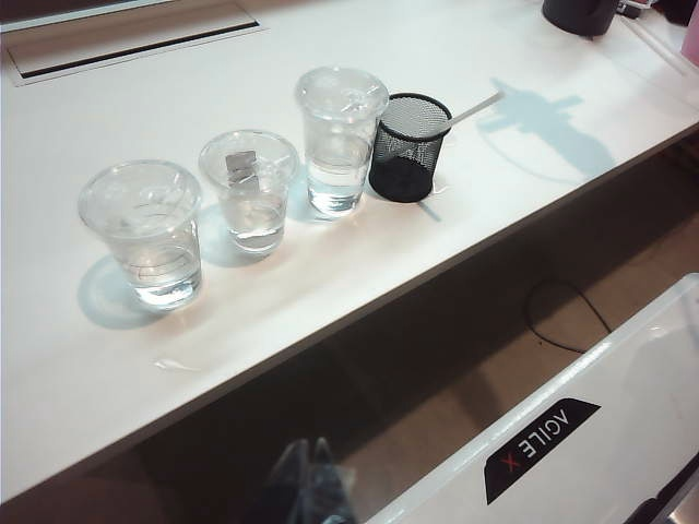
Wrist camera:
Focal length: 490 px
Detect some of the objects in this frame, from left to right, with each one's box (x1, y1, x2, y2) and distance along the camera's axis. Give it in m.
clear plastic cup: [79, 160, 201, 310], 0.414 m
clear plastic cup: [199, 130, 299, 255], 0.483 m
clear plastic cup: [296, 67, 389, 216], 0.486 m
black mesh pen holder: [369, 93, 451, 203], 0.574 m
white stick: [380, 92, 505, 162], 0.567 m
white stick: [620, 16, 687, 76], 0.950 m
white stick: [635, 17, 698, 74], 0.945 m

